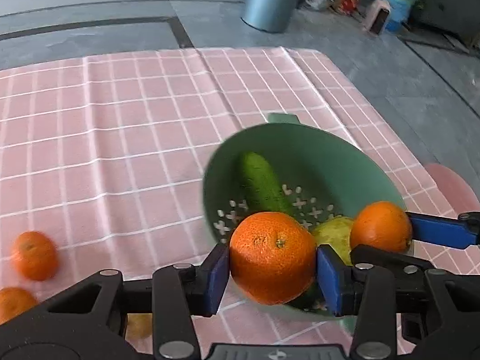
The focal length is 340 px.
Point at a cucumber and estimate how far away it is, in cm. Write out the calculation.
Pixel: (264, 182)
Edge pixels: (245, 196), (279, 180)
Apparent size = √((279 − 245)² + (196 − 180)²) = 38 px
Actual size ≈ 3.3 cm
Distance from the camera = focal length × actual size / apparent size = 340 × 3.3 / 38 = 29.5 cm
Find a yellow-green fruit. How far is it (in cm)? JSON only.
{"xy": [336, 232], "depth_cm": 28.4}
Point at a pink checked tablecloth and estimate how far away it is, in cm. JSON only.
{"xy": [95, 141], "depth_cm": 32.7}
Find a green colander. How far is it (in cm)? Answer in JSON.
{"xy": [320, 150], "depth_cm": 34.1}
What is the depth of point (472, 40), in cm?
282.1
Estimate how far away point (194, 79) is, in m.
0.448
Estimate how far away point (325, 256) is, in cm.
12.8
